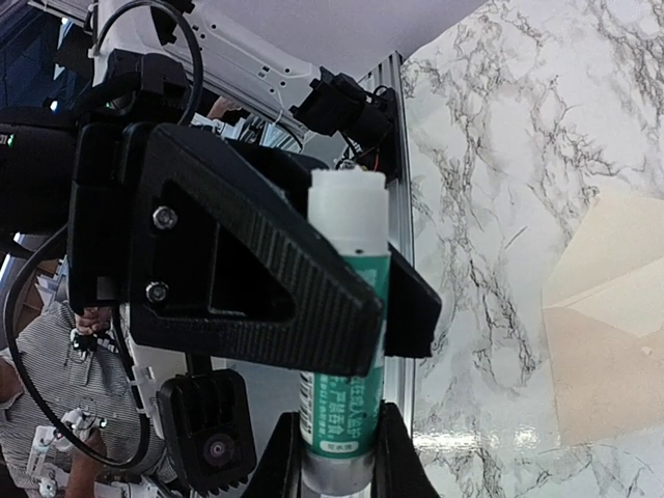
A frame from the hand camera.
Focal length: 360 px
Suppose a hand presses on the camera-view right side of the envelope and shoves it sideways; will the envelope go toward the gripper or away from the gripper?
toward the gripper
Suppose the image were accidentally flipped top-to-bottom. On which side of centre would the envelope then be, right or left?
right
If the rule is 'grab the envelope unless it is farther from the camera than the white-capped green tube', should the envelope be grabbed?
no
In a camera coordinate system whose z axis points into the scene, would the white-capped green tube sit at a lower z than the envelope?
yes
